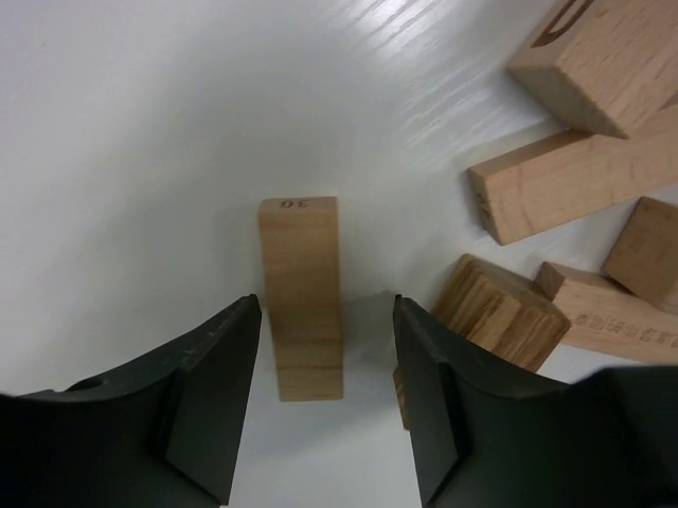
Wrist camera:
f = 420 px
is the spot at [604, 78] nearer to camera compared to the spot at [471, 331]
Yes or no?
Yes
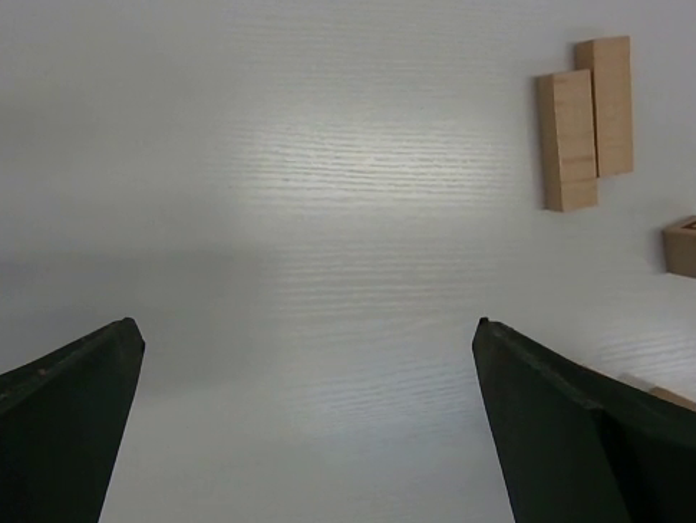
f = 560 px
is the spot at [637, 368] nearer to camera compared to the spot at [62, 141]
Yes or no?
No
